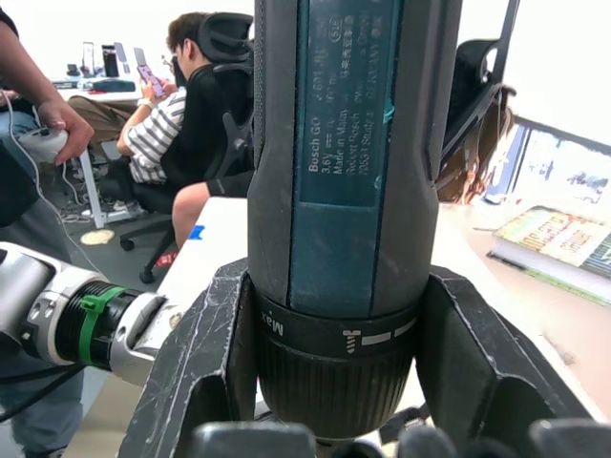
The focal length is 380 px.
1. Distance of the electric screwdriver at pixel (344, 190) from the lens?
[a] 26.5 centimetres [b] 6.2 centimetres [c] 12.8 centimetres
b
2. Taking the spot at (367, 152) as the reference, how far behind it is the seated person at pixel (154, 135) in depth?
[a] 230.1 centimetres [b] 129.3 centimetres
b
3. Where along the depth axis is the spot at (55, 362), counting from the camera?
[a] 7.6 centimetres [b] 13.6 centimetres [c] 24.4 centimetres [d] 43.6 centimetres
c
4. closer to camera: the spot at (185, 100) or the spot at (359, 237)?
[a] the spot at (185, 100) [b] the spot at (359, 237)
b
